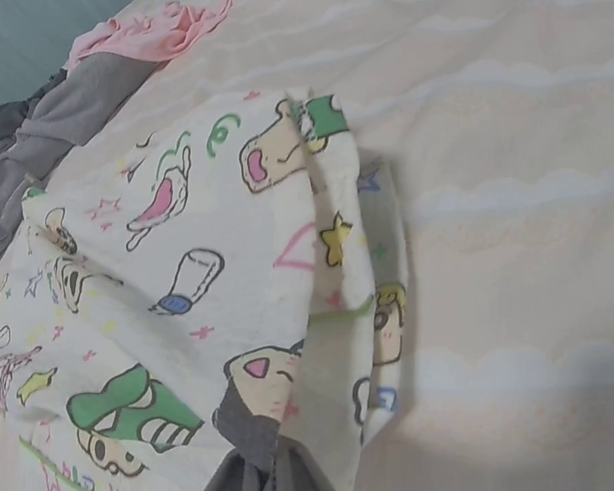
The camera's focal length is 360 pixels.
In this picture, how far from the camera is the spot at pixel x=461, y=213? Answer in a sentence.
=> From where the picture was taken, the spot at pixel x=461, y=213 is about 15.3 cm away.
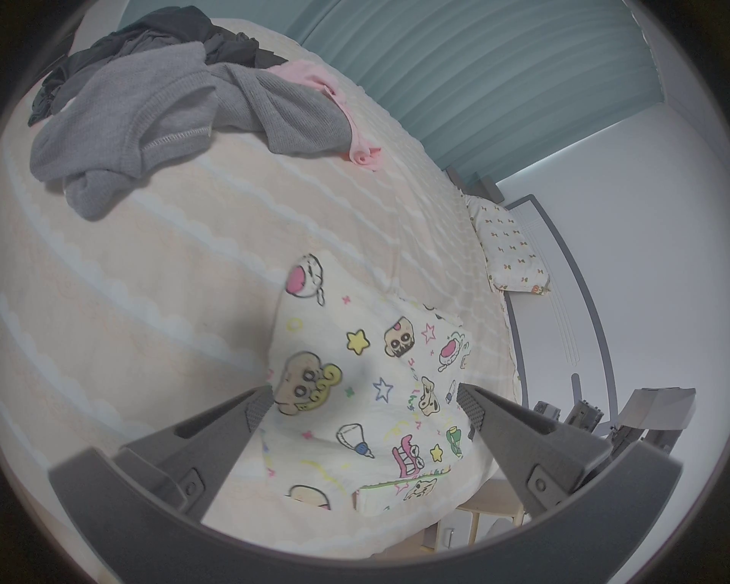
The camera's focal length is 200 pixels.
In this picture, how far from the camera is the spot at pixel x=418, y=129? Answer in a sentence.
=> From where the picture was taken, the spot at pixel x=418, y=129 is about 104.0 cm away.
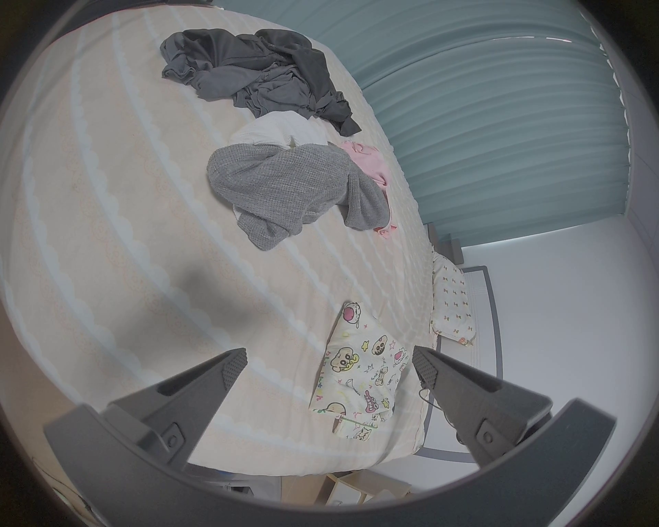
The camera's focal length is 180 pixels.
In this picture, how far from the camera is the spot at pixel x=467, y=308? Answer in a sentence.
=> From where the picture was taken, the spot at pixel x=467, y=308 is about 107.4 cm away.
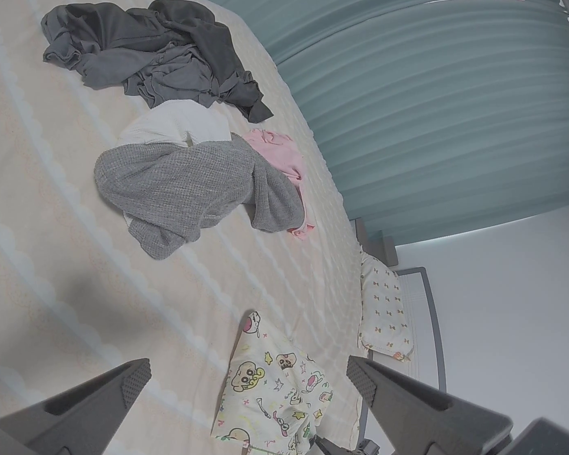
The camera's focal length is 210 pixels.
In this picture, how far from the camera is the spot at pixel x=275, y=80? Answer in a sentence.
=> From where the picture was taken, the spot at pixel x=275, y=80 is about 91.0 cm away.
